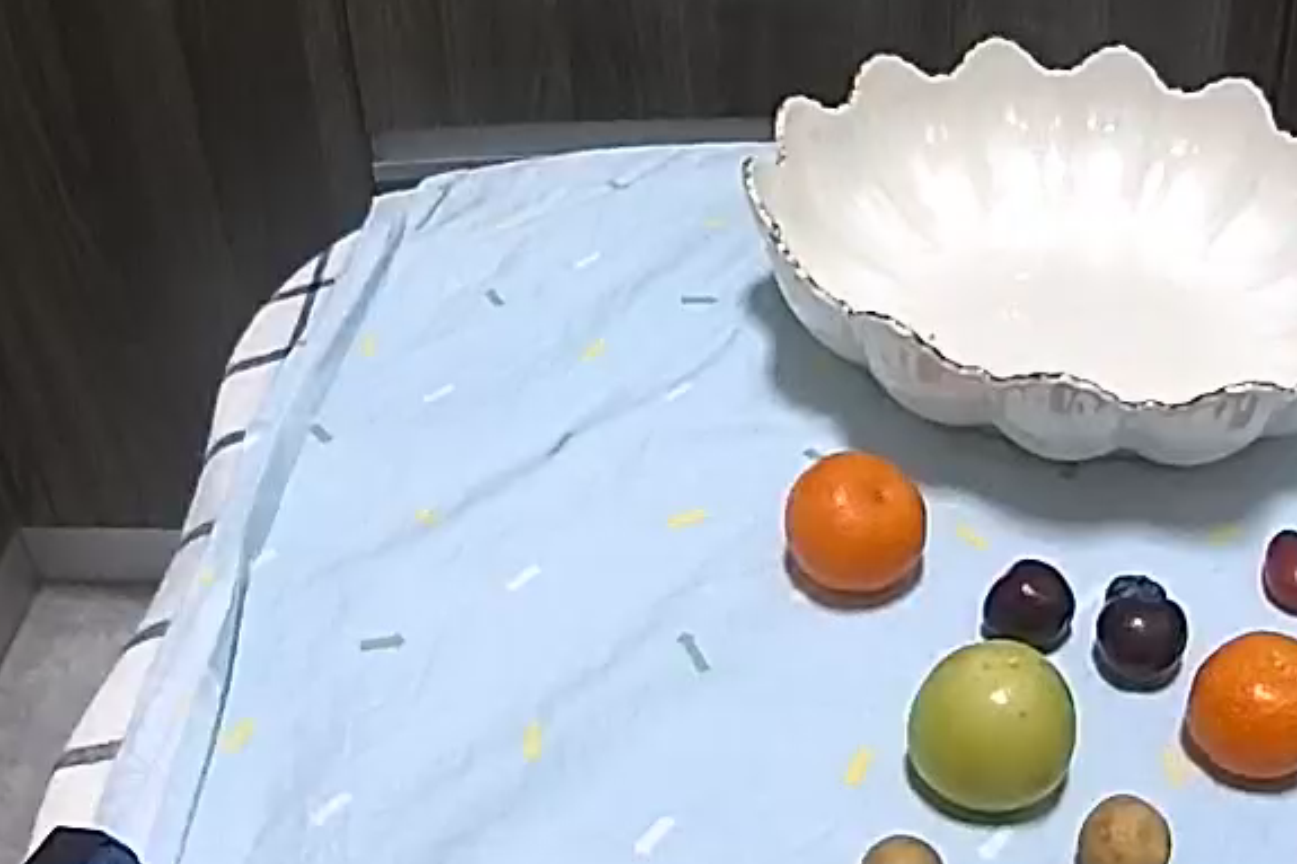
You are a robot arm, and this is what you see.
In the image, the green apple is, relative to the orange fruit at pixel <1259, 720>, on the left.
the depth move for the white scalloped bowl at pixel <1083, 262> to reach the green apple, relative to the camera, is closer
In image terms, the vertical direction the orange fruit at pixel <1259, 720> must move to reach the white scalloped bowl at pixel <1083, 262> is up.
